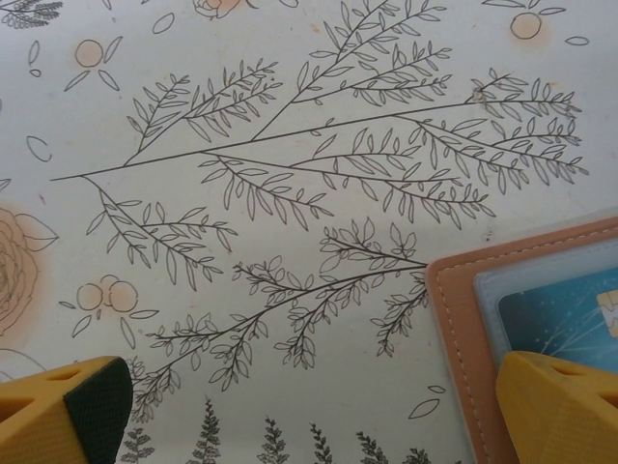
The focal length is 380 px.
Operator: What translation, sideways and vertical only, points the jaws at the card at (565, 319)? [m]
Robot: right by 0.065 metres, up by 0.009 metres
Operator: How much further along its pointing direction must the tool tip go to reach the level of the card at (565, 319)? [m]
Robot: 0.010 metres
